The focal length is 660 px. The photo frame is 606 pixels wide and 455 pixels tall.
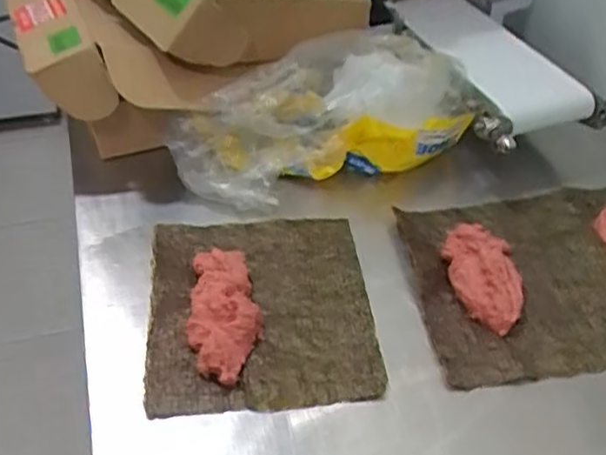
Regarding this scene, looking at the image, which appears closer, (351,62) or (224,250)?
(224,250)

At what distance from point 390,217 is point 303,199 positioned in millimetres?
89

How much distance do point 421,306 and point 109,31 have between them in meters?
0.362

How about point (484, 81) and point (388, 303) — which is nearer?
point (388, 303)

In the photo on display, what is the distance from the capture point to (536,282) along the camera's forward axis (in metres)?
0.578

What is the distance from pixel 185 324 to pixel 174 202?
0.161 meters

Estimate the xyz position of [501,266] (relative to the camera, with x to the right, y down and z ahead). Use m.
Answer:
(0.166, 0.033, 0.556)

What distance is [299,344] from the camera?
0.529 meters

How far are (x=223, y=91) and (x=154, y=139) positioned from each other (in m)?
0.096

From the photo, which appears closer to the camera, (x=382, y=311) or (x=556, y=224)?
(x=382, y=311)

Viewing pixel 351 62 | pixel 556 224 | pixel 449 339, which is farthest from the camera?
pixel 351 62

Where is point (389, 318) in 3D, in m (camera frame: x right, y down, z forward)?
(0.073, 0.077, 0.558)

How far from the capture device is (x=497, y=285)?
55.2 centimetres

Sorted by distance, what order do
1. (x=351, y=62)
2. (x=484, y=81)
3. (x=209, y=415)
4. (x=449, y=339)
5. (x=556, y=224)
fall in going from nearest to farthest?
(x=209, y=415)
(x=449, y=339)
(x=556, y=224)
(x=351, y=62)
(x=484, y=81)

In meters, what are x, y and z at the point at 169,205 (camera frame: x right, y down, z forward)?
(-0.130, -0.021, 0.646)

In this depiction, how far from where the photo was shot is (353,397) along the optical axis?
504mm

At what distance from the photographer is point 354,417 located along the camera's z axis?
0.495m

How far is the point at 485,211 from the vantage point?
0.655 meters

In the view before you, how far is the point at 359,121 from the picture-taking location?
2.077 feet

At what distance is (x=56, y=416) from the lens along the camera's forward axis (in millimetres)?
1421

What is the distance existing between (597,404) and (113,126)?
0.485 m

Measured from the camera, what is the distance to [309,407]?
1.624 ft

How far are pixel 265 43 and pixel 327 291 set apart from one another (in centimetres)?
24.3
